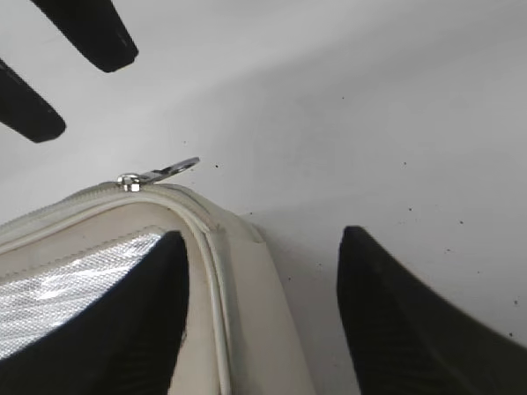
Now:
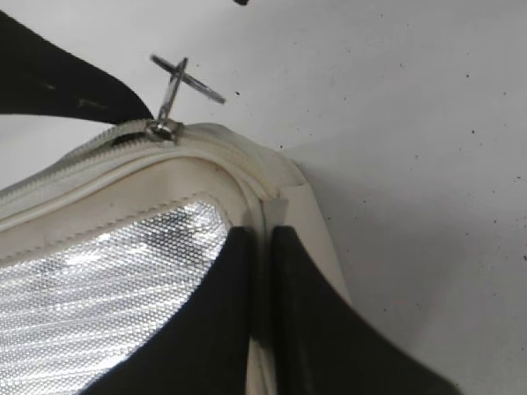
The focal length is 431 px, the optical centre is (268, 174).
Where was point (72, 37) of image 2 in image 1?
[79, 112]
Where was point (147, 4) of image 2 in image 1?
[145, 89]
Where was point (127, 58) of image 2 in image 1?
[124, 132]
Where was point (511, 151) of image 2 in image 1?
[441, 226]
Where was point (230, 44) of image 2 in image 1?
[212, 125]
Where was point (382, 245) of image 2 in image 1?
[333, 305]
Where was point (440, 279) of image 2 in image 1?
hidden
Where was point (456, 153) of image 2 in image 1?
[396, 226]
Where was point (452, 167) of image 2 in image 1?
[393, 237]
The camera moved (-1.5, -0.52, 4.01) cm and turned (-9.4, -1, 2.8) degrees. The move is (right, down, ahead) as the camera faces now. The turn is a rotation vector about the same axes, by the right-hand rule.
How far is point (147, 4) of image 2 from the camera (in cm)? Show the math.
In image 1: (145, 89)
Lens distortion: small
With the camera's turn undone = (145, 89) rotated by (9.4, 1, -2.8) degrees = (142, 19)
Disparity in y = 19 - 4 = 15 px
Pixels from centre = 19 - 174 = -155 px
Depth = (focal length * move down - pixels from centre * move ahead) / disparity = (431 * (-0.52) - (-155) * 4.01) / 15 = (-224.12 - (-621.55)) / 15 = 397.43 / 15 = 26.5 cm
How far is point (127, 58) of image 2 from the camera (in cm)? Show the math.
In image 1: (124, 132)
Lens distortion: small
With the camera's turn undone = (124, 132) rotated by (9.4, 1, -2.8) degrees = (125, 66)
Disparity in y = 66 - 58 = 8 px, too small to triangulate
Depth ~ 27.7 cm
